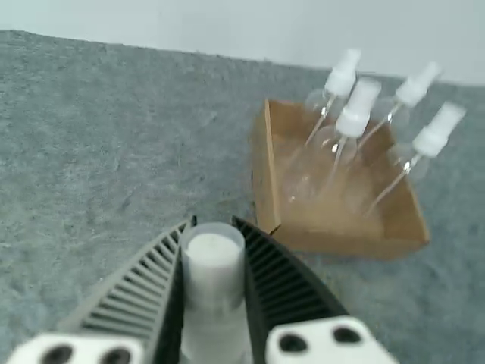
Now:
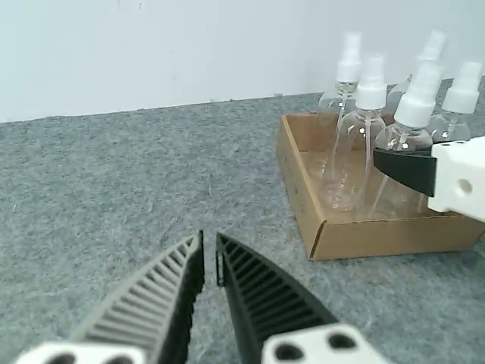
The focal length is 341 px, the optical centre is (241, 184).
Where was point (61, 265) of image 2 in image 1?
[18, 215]
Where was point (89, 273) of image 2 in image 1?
[47, 228]
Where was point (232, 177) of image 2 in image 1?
[203, 150]
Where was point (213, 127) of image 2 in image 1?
[193, 86]
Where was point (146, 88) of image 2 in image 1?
[127, 19]
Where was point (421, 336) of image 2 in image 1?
hidden
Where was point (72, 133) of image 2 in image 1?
[38, 58]
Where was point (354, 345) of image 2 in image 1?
on the gripper
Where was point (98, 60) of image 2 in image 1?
out of view
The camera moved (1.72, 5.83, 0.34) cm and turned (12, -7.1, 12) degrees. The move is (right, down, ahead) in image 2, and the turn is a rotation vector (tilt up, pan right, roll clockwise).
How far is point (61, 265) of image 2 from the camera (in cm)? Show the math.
In image 1: (18, 215)
Lens distortion: small
Without the rotation = (18, 215) rotated by (-12, 7.1, -12) degrees = (82, 326)
Shift in y = 326 - 265 = 61 px
Pixels from centre = 326 - 184 = 142 px
Depth = (focal length * move down - pixels from centre * move ahead) / shift = (341 * 5.83 - 142 * 0.34) / 61 = (1988.03 - 48.28) / 61 = 1939.75 / 61 = 31.8 cm
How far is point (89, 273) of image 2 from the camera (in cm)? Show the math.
In image 1: (47, 228)
Lens distortion: small
Without the rotation = (47, 228) rotated by (-12, 7.1, -12) degrees = (110, 334)
Shift in y = 334 - 273 = 61 px
Pixels from centre = 334 - 184 = 150 px
Depth = (focal length * move down - pixels from centre * move ahead) / shift = (341 * 5.83 - 150 * 0.34) / 61 = (1988.03 - 51) / 61 = 1937.03 / 61 = 31.8 cm
